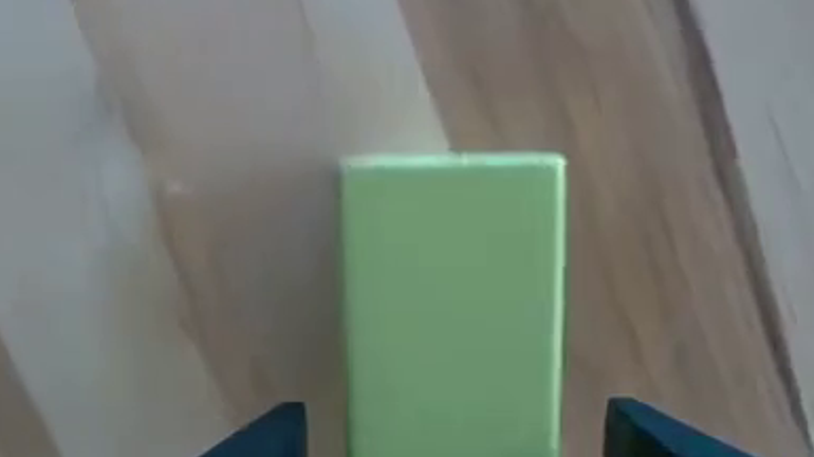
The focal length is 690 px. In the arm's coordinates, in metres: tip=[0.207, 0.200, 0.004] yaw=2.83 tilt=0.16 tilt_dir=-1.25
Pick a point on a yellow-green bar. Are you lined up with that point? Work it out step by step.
Yellow-green bar: at (453, 362)
Where the gripper would land: (461, 428)
Error right in the picture ≈ -0.002 m
Error up in the picture ≈ 0.015 m
Picture right, in the arm's axes = (cos(yaw), sin(yaw)) = (cos(2.83), sin(2.83)) = (-0.952, 0.307)
Picture up, in the arm's axes = (-sin(yaw), cos(yaw)) = (-0.307, -0.952)
Move = error right × picture right + error up × picture up = -0.002 × (-0.952, 0.307) + 0.015 × (-0.307, -0.952) = (-0.003, -0.015) m
Goal = tip + move = (0.207, 0.200) + (-0.003, -0.015) = (0.204, 0.185) m
Distance to move = √((-0.003)² + (-0.015)²) = 0.015 m
Lined up (within 0.02 m)? 0.015 < 0.02, so yes
